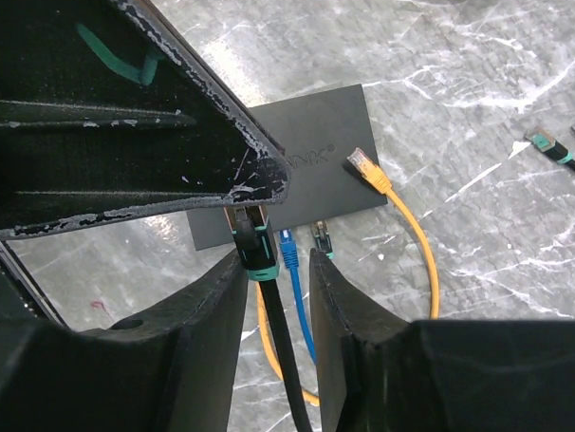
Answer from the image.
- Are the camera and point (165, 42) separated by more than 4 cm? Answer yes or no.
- Yes
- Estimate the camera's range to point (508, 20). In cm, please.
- Approximately 33 cm.
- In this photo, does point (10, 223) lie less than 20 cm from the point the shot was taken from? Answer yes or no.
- Yes
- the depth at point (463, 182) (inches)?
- Roughly 13 in from the viewpoint.
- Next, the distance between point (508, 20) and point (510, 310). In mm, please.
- ~264 mm
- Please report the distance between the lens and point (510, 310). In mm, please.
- It's roughly 343 mm from the lens.
